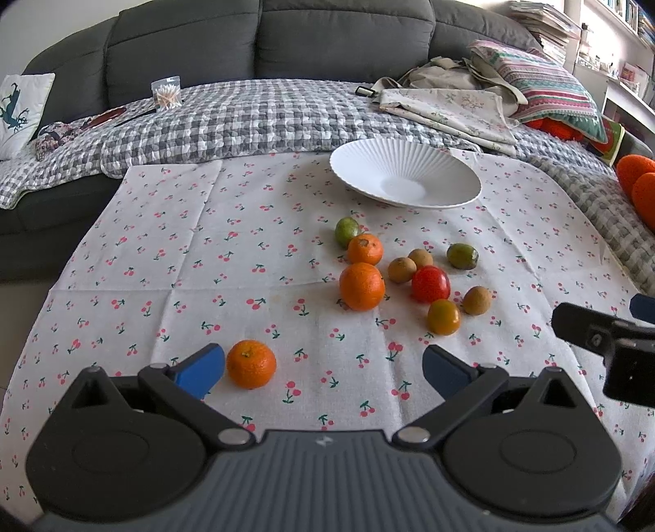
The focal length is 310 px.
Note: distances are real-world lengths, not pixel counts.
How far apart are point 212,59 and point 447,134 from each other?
2.557 ft

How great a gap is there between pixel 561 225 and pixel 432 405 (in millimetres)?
376

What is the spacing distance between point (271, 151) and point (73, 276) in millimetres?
361

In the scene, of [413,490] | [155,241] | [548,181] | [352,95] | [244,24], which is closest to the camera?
[413,490]

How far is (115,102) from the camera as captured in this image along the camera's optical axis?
0.772 metres

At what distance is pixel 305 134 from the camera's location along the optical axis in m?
0.481

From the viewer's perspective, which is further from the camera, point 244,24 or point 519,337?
point 244,24

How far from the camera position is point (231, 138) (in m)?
0.468

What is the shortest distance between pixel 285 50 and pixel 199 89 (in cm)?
30.1

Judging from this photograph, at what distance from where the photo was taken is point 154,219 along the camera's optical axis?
14.20 inches

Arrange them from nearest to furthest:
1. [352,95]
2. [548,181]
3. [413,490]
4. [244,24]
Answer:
1. [413,490]
2. [548,181]
3. [352,95]
4. [244,24]

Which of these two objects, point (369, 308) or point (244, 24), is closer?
point (369, 308)

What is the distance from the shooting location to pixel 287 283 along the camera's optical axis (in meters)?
0.287

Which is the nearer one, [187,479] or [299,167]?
[187,479]

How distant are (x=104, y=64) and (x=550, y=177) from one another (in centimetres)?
140.0

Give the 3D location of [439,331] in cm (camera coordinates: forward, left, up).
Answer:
(23.9, -9.7, -4.7)

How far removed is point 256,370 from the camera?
0.199 m

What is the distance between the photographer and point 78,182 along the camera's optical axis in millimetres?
446

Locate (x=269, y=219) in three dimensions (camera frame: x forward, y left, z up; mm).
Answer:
(362, 66, 67)

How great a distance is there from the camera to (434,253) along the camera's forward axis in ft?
1.055

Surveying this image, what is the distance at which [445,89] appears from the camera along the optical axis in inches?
23.85

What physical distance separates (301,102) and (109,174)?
1.315ft

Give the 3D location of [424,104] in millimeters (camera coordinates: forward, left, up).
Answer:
(595, -230, 391)
